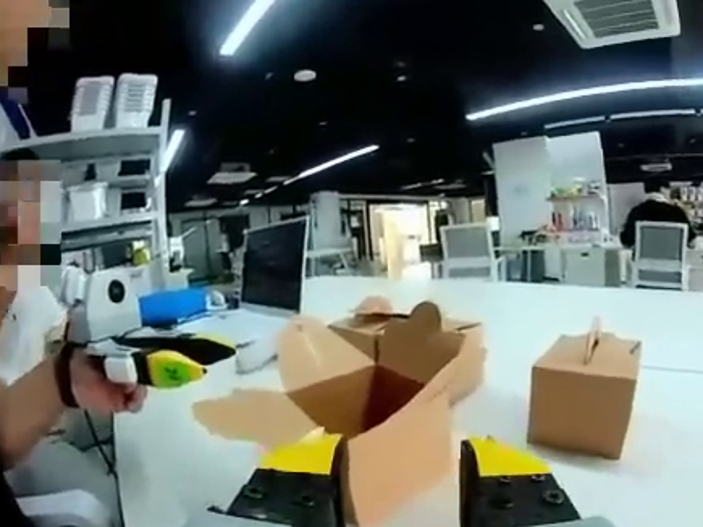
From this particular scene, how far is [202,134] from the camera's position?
4.184 meters

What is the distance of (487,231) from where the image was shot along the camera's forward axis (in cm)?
275.2

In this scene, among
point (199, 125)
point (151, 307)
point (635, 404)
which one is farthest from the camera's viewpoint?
point (199, 125)

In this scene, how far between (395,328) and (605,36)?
285.1 cm

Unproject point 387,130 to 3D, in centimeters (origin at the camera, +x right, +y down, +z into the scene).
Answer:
(46.8, -193.9, 466.6)

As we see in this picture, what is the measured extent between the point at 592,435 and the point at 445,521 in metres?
0.148

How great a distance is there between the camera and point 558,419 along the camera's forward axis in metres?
0.235

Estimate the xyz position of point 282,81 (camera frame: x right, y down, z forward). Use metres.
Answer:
(-0.795, -1.917, 3.205)

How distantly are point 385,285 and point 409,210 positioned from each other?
163.69 inches

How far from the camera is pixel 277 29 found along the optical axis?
231.3 cm

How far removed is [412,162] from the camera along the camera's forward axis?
5.282 metres

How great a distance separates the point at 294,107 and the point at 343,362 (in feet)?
13.493

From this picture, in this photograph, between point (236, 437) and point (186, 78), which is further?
point (186, 78)

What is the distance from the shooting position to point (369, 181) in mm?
5404

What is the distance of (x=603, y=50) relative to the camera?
202.4 cm

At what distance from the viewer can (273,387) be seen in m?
0.475

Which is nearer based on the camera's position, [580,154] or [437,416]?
[437,416]

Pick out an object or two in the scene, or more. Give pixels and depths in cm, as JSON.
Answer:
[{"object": "monitor", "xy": [273, 265], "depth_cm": 89.6}, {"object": "single closed box", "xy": [585, 392], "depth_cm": 21.5}]
